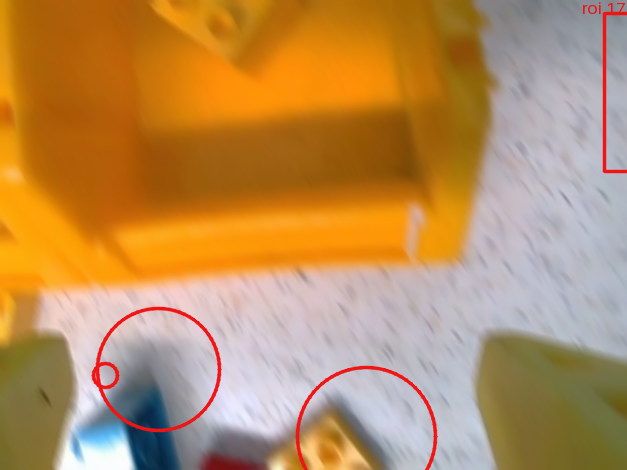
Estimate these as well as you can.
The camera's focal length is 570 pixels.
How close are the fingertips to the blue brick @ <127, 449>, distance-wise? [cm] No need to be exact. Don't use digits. thirteen centimetres
